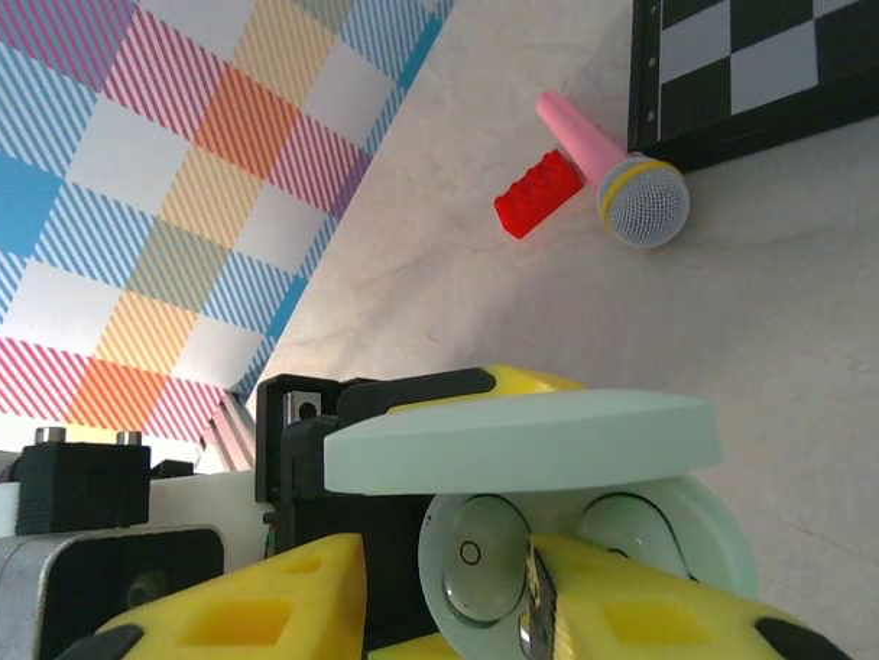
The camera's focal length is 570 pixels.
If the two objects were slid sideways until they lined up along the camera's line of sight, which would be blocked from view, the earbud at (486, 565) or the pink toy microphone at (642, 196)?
the pink toy microphone
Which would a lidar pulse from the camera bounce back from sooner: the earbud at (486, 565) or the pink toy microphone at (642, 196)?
the earbud
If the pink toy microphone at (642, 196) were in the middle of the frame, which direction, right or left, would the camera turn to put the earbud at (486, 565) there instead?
left
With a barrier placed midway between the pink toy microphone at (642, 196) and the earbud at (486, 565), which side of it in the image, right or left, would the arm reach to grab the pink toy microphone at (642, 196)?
right
